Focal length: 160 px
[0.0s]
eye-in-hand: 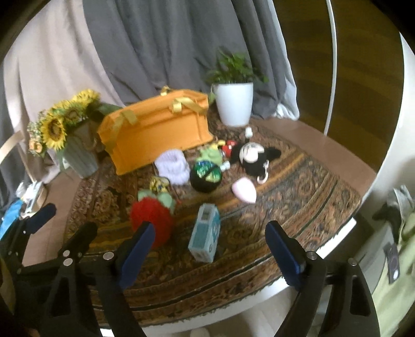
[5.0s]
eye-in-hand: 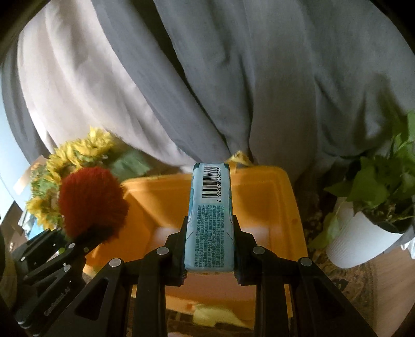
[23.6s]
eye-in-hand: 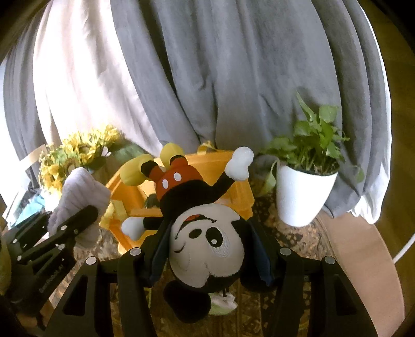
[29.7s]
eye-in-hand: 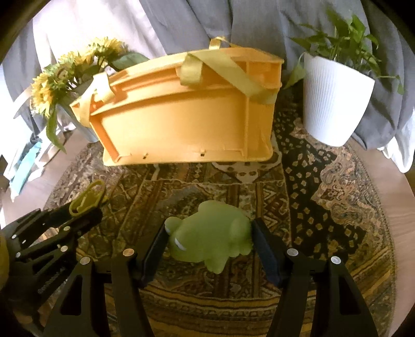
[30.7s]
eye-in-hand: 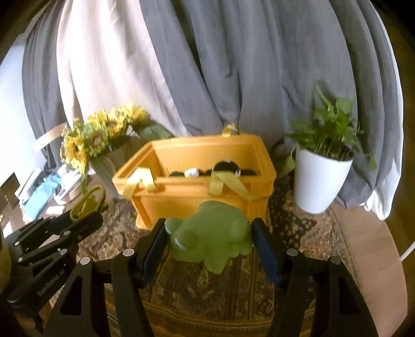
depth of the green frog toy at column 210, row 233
The depth is 96mm.
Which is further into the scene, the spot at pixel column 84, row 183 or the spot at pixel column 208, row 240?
Looks like the spot at pixel column 84, row 183.
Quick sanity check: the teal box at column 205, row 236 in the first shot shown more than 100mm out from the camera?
yes
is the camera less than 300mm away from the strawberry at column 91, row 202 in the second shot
yes
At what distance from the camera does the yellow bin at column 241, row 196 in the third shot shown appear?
Looks like 238mm.
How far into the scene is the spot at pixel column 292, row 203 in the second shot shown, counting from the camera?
That's 169mm.
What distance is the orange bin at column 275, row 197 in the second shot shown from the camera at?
Close to 207mm.
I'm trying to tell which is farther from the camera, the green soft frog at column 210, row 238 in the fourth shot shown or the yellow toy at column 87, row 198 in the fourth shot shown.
The yellow toy, it's more distant.
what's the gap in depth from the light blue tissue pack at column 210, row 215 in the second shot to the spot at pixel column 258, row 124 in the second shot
My estimate is 127mm.
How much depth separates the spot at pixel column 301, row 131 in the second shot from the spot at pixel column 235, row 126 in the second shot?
61mm, approximately.
